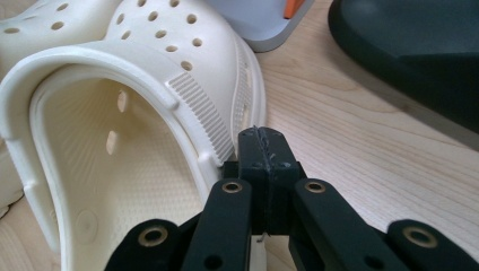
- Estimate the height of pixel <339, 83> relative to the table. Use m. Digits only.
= 0.000
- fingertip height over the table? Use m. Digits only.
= 0.053
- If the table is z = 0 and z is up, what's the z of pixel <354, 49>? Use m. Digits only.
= 0.018
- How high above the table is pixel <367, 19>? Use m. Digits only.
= 0.027
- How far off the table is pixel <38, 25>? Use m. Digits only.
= 0.069
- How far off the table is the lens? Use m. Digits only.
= 0.157
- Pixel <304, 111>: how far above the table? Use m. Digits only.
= 0.000
